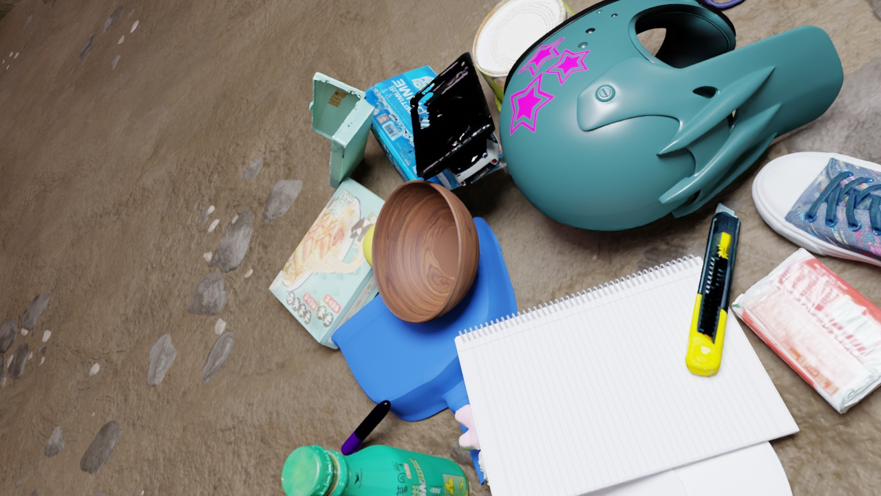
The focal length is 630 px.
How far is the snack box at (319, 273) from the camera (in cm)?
84.2
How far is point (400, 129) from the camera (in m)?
0.76
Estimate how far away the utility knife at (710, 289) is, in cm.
55.8
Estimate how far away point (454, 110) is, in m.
0.65
